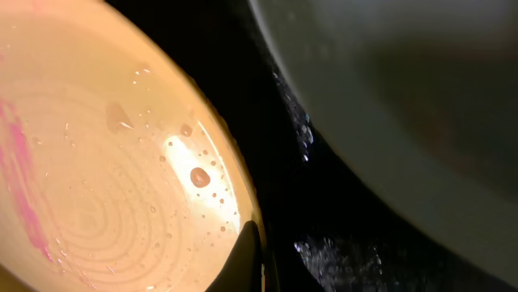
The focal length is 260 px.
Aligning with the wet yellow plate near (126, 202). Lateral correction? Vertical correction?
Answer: The offset is 5.4 centimetres left and 0.5 centimetres up.
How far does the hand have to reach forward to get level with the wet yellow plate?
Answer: Around 1.6 centimetres forward.
